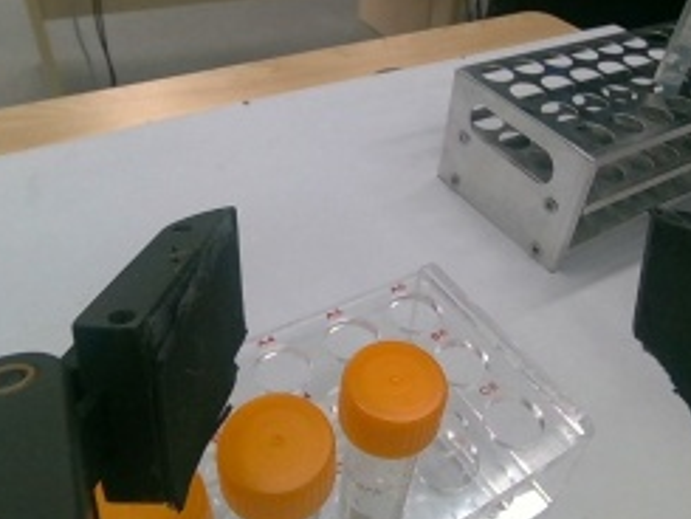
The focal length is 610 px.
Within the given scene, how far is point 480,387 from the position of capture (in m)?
0.180

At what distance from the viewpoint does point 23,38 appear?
84.81 inches

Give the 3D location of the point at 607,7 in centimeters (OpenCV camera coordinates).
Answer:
(54.3, -52.2, 121.8)

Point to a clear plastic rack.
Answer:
(500, 416)

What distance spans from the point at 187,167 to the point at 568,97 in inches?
8.88

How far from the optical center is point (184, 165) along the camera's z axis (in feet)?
1.250

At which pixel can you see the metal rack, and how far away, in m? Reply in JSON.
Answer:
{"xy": [571, 170], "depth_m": 0.285}

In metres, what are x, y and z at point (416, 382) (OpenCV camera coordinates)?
(0.014, 0.023, 0.118)

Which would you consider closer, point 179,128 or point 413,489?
point 413,489

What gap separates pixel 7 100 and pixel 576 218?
76.48 inches

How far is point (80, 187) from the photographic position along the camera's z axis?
1.183 ft

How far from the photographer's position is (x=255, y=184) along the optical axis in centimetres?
37.0

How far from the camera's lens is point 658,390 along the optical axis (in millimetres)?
267

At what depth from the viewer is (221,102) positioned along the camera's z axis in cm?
47.9

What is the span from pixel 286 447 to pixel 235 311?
0.089 feet

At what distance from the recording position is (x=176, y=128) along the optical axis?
0.414 metres

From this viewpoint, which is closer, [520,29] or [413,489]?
[413,489]

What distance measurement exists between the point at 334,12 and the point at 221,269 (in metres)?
2.521
